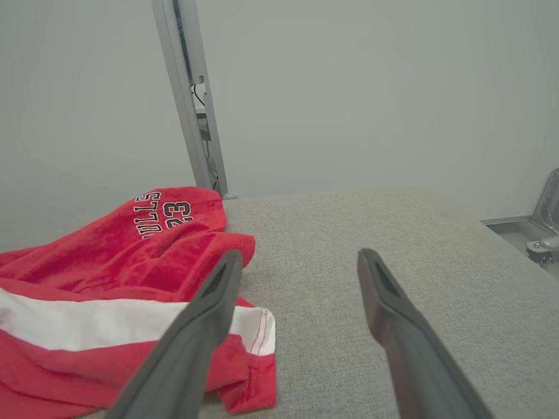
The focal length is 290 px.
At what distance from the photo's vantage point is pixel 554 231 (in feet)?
2.76

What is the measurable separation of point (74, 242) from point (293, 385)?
22.5 centimetres

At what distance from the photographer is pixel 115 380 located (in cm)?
15.8

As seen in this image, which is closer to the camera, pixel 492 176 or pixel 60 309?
pixel 60 309

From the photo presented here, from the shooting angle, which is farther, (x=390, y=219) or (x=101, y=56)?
(x=101, y=56)

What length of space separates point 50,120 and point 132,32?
0.24m

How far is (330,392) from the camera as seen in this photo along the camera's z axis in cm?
16.7

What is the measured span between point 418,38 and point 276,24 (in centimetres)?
30.1

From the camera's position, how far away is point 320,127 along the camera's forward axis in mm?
688

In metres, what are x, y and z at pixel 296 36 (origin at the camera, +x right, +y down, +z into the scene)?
(0.035, -0.344, 0.596)

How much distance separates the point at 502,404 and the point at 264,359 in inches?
5.79

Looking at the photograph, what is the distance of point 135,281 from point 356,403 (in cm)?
17.3

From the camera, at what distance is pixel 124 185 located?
27.10 inches

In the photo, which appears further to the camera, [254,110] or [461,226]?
[254,110]

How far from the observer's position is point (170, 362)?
63mm

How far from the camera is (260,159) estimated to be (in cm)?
71.2

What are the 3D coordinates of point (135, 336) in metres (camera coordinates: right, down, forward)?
(-0.084, 0.074, 0.167)

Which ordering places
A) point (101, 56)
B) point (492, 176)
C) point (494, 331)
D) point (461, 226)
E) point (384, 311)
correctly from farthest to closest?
point (492, 176), point (101, 56), point (461, 226), point (494, 331), point (384, 311)

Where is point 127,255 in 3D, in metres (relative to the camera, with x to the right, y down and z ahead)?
(-0.135, 0.041, 0.261)

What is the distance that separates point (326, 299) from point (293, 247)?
3.15 inches

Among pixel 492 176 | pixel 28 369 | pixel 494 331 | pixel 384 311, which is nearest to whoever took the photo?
pixel 384 311

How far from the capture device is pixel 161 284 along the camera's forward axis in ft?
0.69

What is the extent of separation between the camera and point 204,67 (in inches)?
23.99
